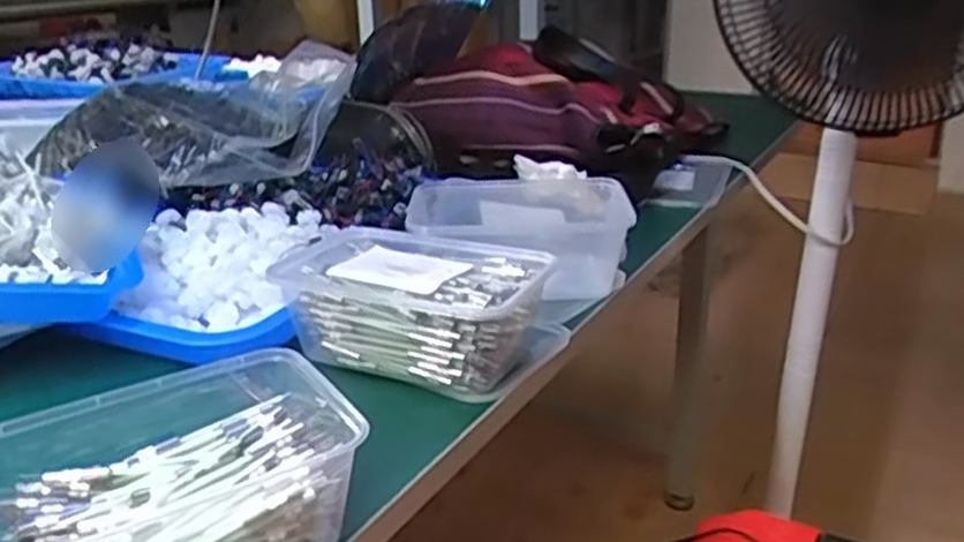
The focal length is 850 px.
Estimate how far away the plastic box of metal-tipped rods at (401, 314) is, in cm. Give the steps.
Endpoints: (283, 294), (569, 333)
Real size ≈ 19.4 cm
Apparent size = √((569 − 283)² + (333 − 294)²) = 289 px
Depth = focal length × real size ÷ apparent size = 850 × 19.4 ÷ 289 = 57.1 cm
